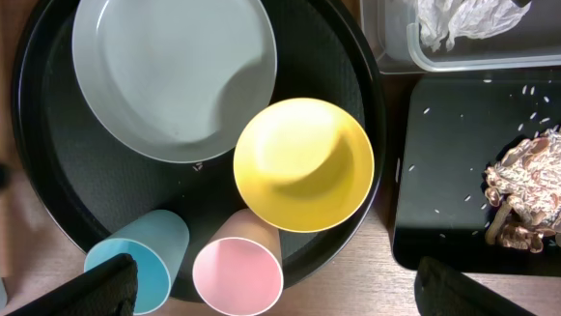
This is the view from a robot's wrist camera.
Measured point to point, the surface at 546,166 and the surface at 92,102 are 444 mm apart.
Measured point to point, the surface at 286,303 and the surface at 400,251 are 146 mm apart.
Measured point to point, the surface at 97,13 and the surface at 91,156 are 143 mm apart.
